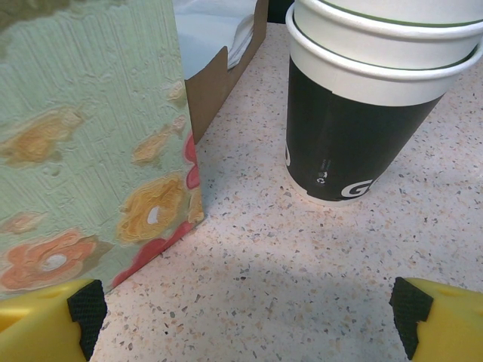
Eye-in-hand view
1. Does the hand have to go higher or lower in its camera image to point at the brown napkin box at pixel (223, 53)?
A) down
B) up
B) up
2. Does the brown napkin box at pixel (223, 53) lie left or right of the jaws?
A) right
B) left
B) left
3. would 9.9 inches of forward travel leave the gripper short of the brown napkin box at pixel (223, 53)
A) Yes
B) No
B) No
